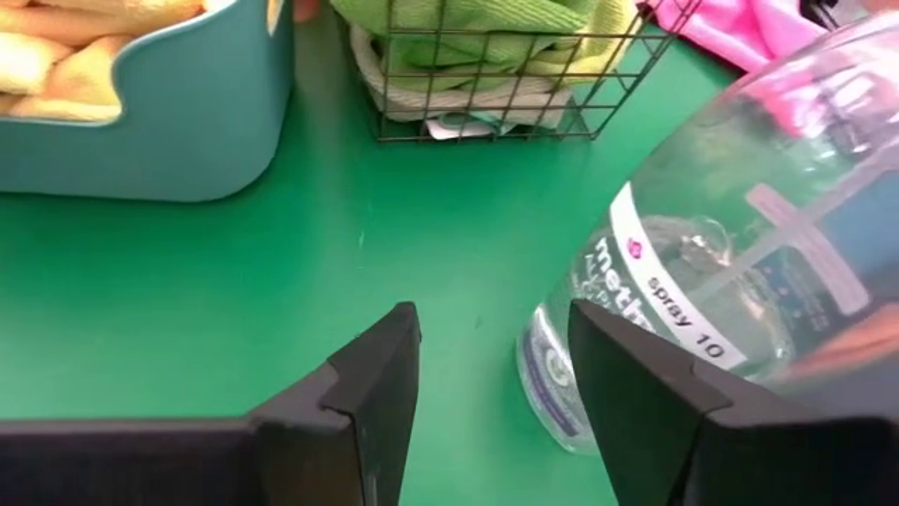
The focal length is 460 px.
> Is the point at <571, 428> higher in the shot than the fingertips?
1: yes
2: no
2: no
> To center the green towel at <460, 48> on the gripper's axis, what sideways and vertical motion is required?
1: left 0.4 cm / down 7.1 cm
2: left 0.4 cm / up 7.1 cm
2: left 0.4 cm / up 7.1 cm
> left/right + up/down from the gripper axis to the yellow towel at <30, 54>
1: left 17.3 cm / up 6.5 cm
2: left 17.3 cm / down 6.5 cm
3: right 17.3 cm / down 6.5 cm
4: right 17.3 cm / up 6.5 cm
1: left 17.3 cm / up 6.5 cm
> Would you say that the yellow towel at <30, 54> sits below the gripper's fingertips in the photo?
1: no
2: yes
1: no
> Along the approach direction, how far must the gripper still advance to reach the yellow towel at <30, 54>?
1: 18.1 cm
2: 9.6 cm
2: 9.6 cm
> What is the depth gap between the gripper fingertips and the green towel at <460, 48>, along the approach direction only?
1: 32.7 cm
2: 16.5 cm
2: 16.5 cm
